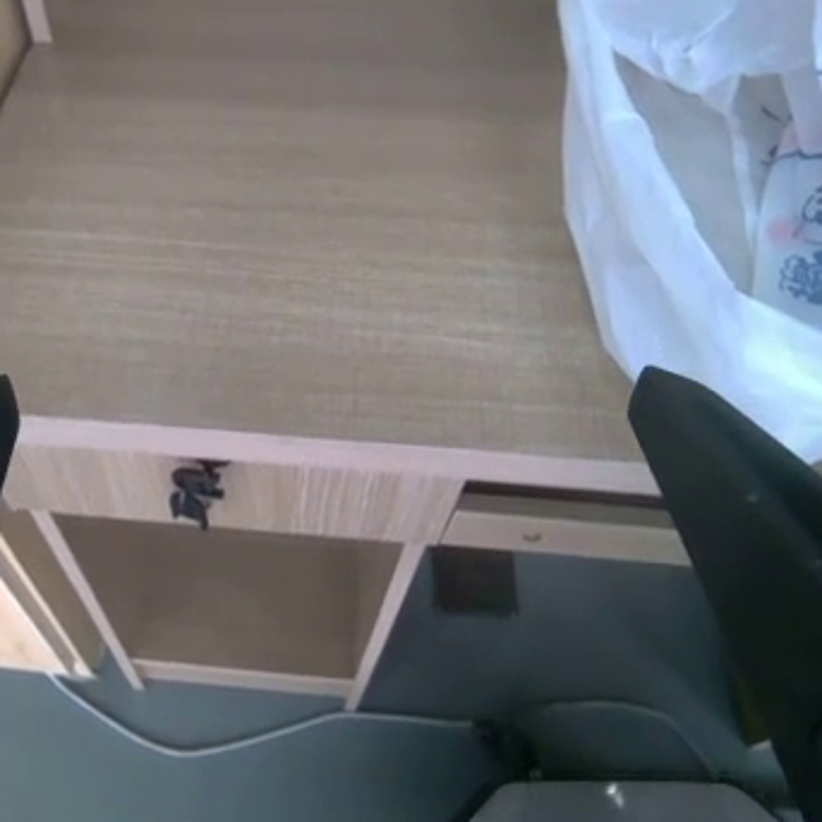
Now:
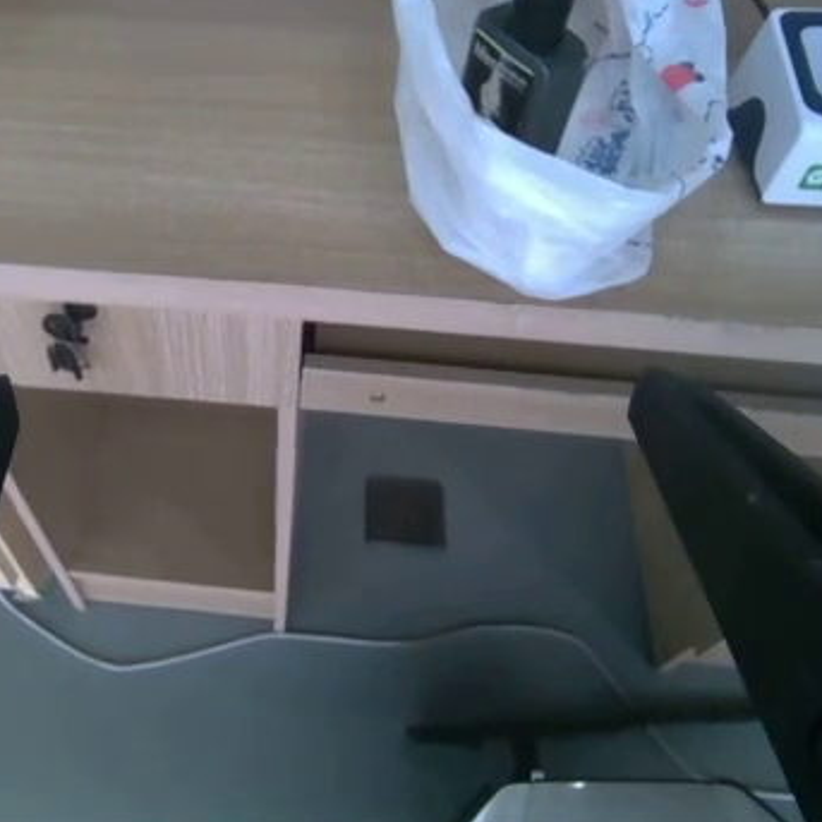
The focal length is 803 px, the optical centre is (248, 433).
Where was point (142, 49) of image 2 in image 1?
[258, 141]
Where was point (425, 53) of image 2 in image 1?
[652, 193]
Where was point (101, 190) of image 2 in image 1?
[238, 324]
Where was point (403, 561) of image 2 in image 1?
[476, 632]
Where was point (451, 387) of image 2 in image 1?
[621, 530]
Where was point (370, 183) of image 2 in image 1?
[544, 313]
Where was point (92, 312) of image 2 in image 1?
[223, 464]
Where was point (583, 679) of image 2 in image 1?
[673, 760]
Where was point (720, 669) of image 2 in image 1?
hidden
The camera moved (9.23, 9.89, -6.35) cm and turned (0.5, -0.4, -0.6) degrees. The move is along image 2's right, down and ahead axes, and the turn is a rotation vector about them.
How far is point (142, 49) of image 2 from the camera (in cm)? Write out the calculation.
Match in image 1: (258, 141)
Lens distortion: small
With the camera's turn undone = (258, 141) rotated by (-0.5, 0.4, 0.6) degrees = (267, 149)
Disparity in x = 267 − 142 = 125 px
Pixels from centre = 267 − 248 = 19 px
Depth = (focal length × move right − pixels from centre × move ahead) ÷ disparity = (803 × 9.23 − 19 × (-6.35)) ÷ 125 = (7411.69 − (-120.65)) ÷ 125 = 7532.34 ÷ 125 = 60.3 cm
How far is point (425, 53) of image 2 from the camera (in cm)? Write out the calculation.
Match in image 1: (652, 193)
Lens distortion: small
With the camera's turn undone = (652, 193) rotated by (-0.5, 0.4, 0.6) degrees = (660, 204)
Disparity in x = 660 − 425 = 235 px
Pixels from centre = 660 − 248 = 412 px
Depth = (focal length × move right − pixels from centre × move ahead) ÷ disparity = (803 × 9.23 − 412 × (-6.35)) ÷ 235 = (7411.69 − (-2616.2)) ÷ 235 = 10027.89 ÷ 235 = 42.7 cm
